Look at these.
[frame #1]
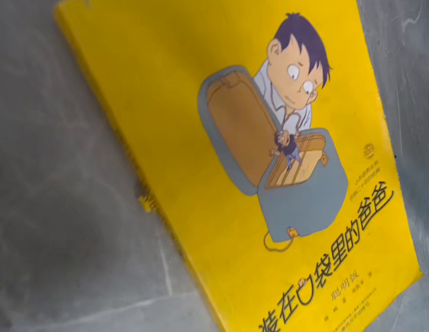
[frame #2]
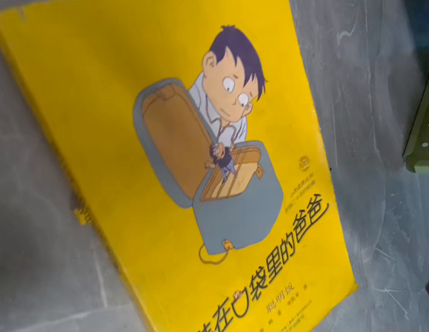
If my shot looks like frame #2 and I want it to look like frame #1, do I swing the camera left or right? left
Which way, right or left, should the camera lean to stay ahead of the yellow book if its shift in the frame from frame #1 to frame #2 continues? left
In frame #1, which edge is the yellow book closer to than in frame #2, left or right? right
